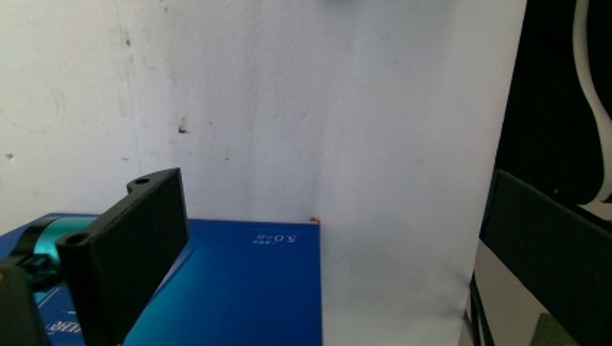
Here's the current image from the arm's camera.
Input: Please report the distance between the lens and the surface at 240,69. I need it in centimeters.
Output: Its depth is about 24.0 cm.
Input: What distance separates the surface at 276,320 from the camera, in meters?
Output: Roughly 0.163 m from the viewpoint.
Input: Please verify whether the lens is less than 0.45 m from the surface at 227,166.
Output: yes
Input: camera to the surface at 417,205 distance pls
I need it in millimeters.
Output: 268 mm.
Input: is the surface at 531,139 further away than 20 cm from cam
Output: yes
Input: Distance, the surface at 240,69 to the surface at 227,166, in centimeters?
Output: 7.8 cm or so.
